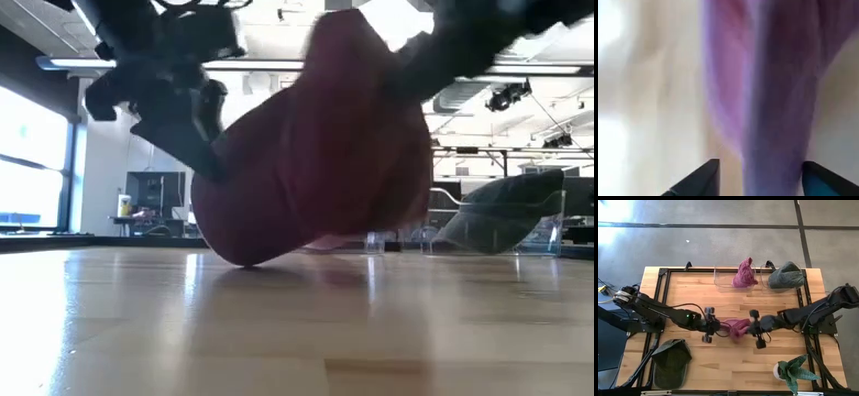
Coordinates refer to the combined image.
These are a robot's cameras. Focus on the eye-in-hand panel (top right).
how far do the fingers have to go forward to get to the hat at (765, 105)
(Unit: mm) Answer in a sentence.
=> Ignoring sideways offset, the hat at (765, 105) is ahead of the fingertips along the approach axis by 20 mm.
